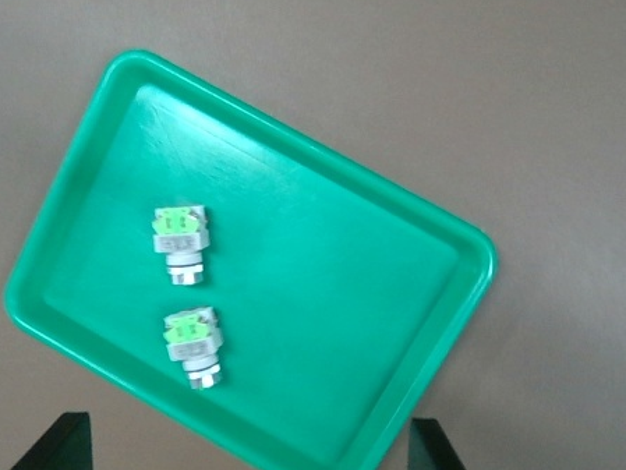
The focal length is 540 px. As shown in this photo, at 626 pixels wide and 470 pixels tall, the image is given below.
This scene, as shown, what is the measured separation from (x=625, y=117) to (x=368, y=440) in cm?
31.6

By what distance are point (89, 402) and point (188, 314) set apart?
135mm

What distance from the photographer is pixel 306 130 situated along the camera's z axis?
0.429 metres

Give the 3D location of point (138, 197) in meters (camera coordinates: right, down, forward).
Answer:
(-0.145, -0.031, 0.443)

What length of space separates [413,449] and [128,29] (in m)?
0.401

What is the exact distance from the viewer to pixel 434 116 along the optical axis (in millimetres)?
422

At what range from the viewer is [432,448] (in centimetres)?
13.1

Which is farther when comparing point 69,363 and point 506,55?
point 69,363

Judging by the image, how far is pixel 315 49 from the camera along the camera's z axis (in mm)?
422

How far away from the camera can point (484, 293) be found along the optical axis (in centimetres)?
41.4

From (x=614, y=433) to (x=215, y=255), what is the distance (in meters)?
0.351

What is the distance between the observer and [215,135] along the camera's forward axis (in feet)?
1.422

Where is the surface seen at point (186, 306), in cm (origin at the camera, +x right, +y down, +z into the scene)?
(-10.7, 6.0, 45.0)

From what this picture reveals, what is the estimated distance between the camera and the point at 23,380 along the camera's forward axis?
46.6cm

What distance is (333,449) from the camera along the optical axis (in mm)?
454

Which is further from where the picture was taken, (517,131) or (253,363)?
(253,363)

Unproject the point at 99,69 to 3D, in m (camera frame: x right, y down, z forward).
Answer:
(-0.175, -0.136, 0.434)

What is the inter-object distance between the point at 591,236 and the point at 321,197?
0.688 ft

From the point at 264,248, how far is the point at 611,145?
276 millimetres

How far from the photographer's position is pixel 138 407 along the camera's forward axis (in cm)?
46.2

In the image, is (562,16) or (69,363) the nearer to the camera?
(562,16)
